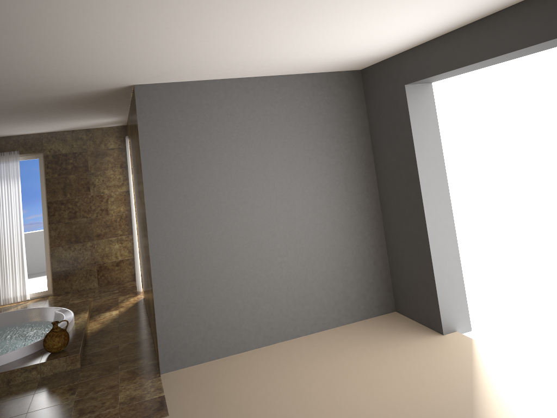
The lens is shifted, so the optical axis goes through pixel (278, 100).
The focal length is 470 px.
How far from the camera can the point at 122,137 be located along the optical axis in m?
7.78

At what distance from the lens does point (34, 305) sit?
6746mm

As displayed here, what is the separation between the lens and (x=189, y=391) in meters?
3.64

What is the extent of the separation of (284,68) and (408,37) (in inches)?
47.2

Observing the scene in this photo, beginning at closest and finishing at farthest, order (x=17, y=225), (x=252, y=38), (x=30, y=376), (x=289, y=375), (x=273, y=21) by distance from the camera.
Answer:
1. (x=273, y=21)
2. (x=252, y=38)
3. (x=289, y=375)
4. (x=30, y=376)
5. (x=17, y=225)

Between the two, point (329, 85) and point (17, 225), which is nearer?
point (329, 85)

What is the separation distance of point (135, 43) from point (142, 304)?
14.8 feet

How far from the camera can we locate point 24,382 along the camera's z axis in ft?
13.7

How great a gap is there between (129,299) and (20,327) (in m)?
1.36

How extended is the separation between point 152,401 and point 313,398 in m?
1.22

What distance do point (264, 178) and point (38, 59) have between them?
7.58 ft

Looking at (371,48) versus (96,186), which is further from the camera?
(96,186)

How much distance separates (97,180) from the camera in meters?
7.57

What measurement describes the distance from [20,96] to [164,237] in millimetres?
1769

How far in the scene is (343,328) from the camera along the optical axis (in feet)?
14.7

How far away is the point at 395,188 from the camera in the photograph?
15.1ft

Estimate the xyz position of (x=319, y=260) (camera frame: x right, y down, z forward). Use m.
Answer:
(0.39, 1.55, 4.58)

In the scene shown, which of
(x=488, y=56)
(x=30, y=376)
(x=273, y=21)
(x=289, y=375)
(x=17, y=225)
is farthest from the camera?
(x=17, y=225)

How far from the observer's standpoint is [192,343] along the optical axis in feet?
13.5

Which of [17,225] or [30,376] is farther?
[17,225]

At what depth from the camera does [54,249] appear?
7.24 m

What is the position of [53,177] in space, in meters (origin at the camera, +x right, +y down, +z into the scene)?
(-3.53, 1.20, 7.38)

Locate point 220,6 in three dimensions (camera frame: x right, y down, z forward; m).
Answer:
(-0.30, -0.48, 2.40)
